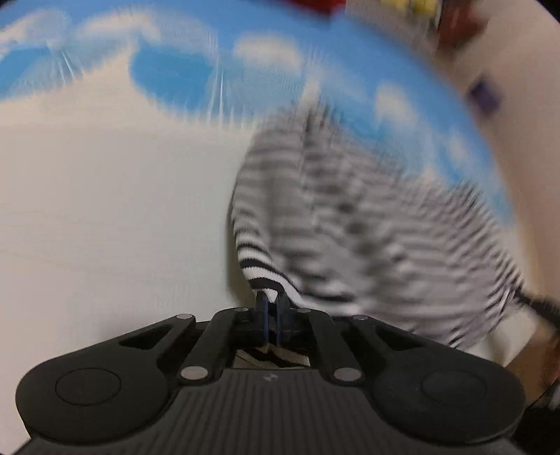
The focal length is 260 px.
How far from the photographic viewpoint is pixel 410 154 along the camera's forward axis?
1.386 ft

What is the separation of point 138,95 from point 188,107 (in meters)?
0.07

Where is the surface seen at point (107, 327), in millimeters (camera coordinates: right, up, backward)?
(-125, -70, -158)

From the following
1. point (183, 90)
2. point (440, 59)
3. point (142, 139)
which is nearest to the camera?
point (142, 139)

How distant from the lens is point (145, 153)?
222mm

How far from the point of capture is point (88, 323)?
0.15 meters

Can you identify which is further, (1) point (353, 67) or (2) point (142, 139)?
(1) point (353, 67)

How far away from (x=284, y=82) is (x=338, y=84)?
0.13m

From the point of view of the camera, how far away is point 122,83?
0.24 metres

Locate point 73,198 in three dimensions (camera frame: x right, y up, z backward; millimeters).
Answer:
(-177, 32, -179)

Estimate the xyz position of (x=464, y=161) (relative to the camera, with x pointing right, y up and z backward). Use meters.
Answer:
(0.534, 0.206, -0.566)

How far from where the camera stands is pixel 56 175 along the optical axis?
0.579 feet

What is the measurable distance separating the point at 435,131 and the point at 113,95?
2.241 feet

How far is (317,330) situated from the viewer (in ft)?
0.28

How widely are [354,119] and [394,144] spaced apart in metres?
0.09

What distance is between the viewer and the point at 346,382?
56 millimetres

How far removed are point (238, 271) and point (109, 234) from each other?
11.4 cm

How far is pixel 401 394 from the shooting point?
48mm

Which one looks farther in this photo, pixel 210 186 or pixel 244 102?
pixel 244 102

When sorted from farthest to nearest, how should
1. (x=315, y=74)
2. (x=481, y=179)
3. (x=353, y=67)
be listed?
(x=481, y=179) > (x=353, y=67) > (x=315, y=74)

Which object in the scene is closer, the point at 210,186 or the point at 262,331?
the point at 262,331

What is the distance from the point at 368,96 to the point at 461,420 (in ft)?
1.78

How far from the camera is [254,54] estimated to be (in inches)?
14.15
